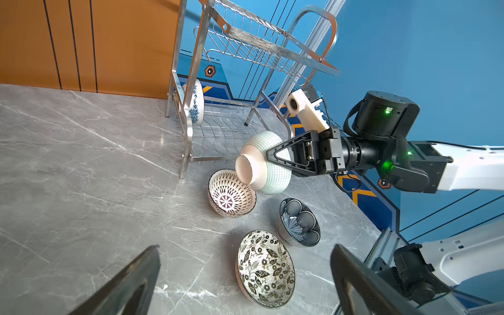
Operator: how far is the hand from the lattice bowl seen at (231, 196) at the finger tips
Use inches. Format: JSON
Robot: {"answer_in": 13.4}
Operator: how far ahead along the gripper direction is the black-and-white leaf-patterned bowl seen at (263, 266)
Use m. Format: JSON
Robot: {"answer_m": 0.158}
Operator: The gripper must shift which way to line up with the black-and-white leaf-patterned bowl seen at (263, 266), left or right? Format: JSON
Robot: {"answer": "right"}
